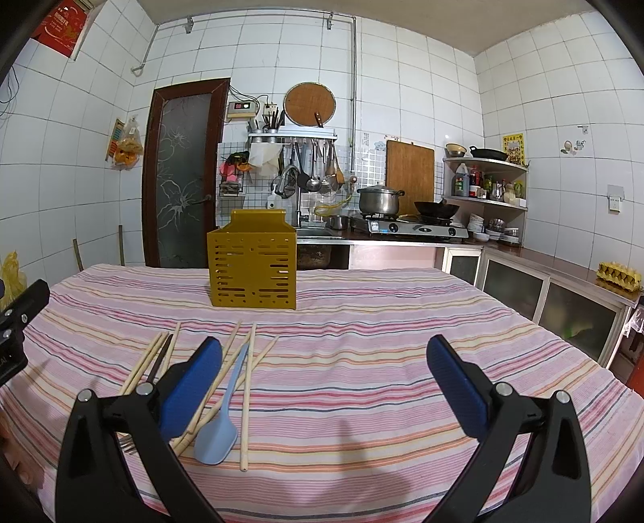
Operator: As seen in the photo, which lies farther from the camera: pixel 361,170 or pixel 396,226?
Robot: pixel 361,170
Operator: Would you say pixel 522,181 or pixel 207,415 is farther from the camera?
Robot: pixel 522,181
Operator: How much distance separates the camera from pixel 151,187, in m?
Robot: 1.48
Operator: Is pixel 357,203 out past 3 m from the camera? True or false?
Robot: false
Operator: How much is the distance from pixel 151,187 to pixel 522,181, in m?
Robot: 2.85
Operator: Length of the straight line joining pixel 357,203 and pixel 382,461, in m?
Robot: 1.70
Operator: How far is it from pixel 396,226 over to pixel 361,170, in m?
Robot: 0.62
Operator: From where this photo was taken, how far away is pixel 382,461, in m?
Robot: 0.14
